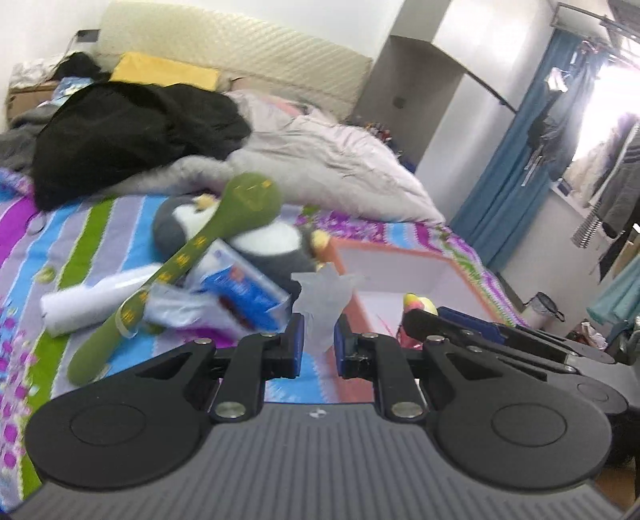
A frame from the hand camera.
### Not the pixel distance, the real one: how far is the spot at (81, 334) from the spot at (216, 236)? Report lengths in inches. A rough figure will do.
About 10 in.

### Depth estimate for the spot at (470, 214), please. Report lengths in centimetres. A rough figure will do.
The depth is 240 cm.

